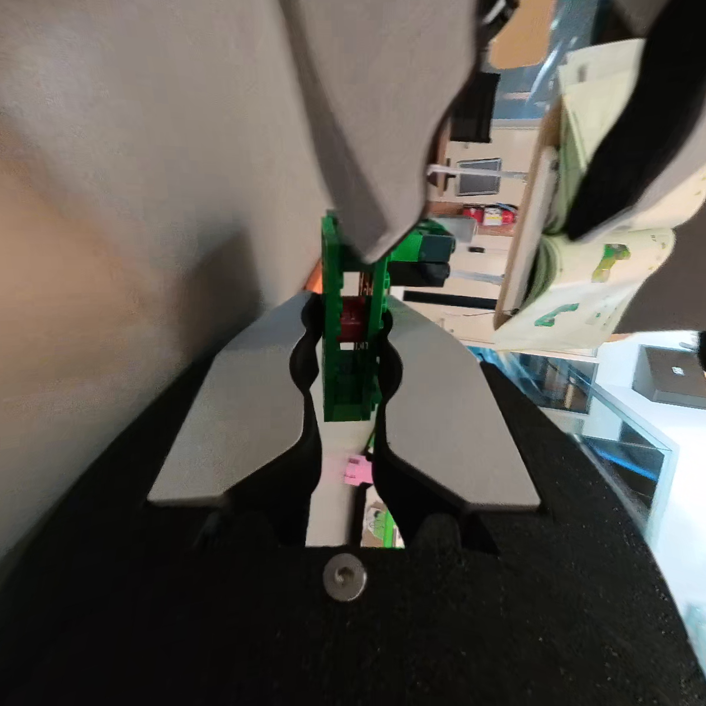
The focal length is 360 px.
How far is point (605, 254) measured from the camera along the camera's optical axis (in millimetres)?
421

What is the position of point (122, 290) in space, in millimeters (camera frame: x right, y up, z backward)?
(-45, 13, -70)

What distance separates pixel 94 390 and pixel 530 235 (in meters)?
0.47

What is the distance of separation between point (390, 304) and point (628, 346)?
14.110 feet

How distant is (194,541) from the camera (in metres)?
0.06

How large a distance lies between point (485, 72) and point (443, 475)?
10.644 ft

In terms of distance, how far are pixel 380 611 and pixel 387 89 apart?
67 millimetres

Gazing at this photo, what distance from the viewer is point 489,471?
7.0 cm

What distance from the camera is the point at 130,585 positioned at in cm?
5.4

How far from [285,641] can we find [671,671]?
0.05 m

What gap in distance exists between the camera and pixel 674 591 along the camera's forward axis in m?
2.63

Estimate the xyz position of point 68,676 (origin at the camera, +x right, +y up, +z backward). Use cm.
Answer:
(-3.2, -3.6, -4.3)

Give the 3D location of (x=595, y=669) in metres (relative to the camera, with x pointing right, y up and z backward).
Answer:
(0.028, -0.036, -0.045)

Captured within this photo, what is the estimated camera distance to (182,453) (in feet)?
0.23

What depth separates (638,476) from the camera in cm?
371.1

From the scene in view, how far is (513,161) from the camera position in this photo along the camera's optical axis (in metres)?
3.41

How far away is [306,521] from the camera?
8.92 inches
